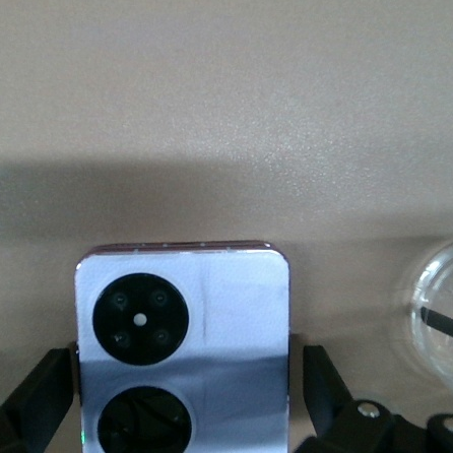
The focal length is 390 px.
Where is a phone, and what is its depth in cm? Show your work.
Location: (185, 323)
Opposite edges: (78, 347), (287, 347)
Span in pixels = 287 - 78 = 209 px
Real span ≈ 7.2 cm
Depth = focal length · real span / span in pixels = 390 · 7.2 / 209 = 13.4 cm
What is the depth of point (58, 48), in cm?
13.7
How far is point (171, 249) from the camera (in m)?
0.14
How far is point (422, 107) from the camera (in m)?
0.15
